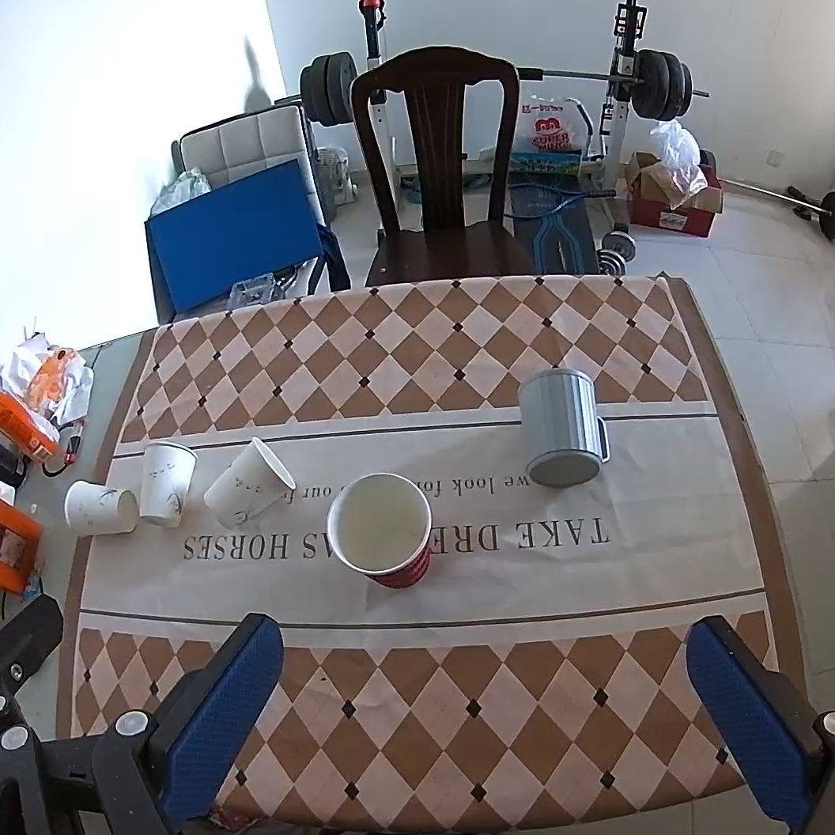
Question: Planning a pinch grasp: is the grey mug at (563,437) narrower than the 3 centimetres finger gap?
Answer: No

Question: how long is the grey mug at (563,437) actually, not in the image
Use cm.
Answer: 12.7 centimetres

Question: Give me the depth of the grey mug at (563,437). Use cm.
Answer: 47.2 centimetres

